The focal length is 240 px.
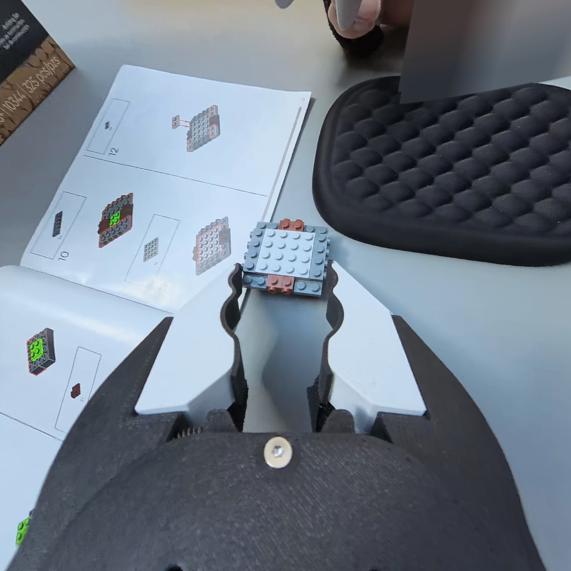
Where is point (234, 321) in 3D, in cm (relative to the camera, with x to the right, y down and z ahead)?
(-2.3, 1.6, 10.7)

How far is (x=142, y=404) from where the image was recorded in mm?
63

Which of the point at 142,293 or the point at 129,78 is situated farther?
the point at 129,78

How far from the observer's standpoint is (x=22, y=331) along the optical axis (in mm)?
158

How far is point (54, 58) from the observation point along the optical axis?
211mm

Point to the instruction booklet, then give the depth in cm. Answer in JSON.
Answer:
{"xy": [173, 173], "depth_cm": 19.0}

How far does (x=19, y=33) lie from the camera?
18.8 cm

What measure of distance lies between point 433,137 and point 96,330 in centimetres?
25.2

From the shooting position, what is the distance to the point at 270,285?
0.472 ft

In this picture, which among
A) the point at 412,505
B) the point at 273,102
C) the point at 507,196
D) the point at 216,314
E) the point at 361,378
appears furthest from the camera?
the point at 273,102

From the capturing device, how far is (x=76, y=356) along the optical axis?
0.501 ft

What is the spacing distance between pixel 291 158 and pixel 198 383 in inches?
6.83

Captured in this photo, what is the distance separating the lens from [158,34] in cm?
22.6

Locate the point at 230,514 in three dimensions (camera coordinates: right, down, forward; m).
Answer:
(-0.010, 0.040, 0.042)

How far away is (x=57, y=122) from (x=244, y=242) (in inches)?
8.29

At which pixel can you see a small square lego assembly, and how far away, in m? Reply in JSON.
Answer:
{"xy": [285, 256], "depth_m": 0.148}

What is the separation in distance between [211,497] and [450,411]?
0.192 feet

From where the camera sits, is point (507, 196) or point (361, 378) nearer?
point (361, 378)

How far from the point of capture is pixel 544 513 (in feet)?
0.403
